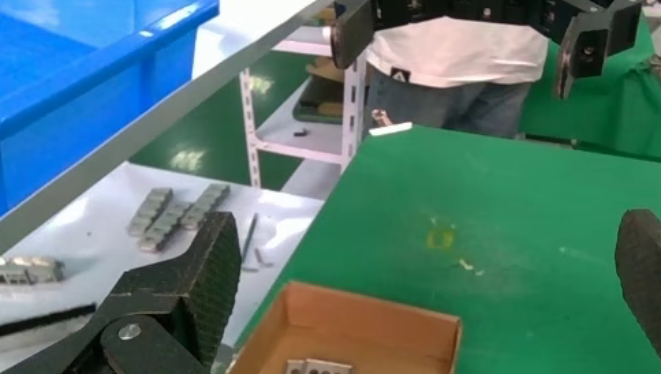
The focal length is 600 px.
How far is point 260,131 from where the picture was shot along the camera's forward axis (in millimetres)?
1858

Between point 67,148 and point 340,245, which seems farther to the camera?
point 340,245

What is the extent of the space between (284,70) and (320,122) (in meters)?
0.92

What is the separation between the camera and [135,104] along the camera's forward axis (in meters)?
0.40

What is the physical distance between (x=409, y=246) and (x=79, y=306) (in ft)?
1.45

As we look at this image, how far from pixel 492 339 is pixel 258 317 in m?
0.24

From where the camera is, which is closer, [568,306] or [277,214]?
[568,306]

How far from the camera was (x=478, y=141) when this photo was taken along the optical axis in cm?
93.7

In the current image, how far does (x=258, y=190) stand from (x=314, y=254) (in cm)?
34.4

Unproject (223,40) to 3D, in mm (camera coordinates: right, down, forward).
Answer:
(-92, -128, 531)

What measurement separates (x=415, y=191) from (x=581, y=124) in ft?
2.45

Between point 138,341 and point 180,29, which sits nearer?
point 138,341

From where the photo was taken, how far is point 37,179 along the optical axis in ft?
1.10

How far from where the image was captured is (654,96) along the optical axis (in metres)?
1.25

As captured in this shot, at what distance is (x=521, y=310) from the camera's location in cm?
63.0

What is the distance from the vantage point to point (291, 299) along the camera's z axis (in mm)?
608

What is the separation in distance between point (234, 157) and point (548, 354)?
1750 millimetres

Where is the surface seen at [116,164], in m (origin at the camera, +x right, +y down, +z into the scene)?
(-0.134, -0.014, 0.390)

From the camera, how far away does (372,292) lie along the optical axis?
2.154ft

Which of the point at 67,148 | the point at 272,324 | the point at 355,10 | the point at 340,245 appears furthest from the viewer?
the point at 340,245

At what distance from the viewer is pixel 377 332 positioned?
23.30 inches

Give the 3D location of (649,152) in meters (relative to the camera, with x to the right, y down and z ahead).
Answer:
(0.709, -0.078, 1.257)

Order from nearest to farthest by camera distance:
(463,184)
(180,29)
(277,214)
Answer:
(180,29) < (463,184) < (277,214)
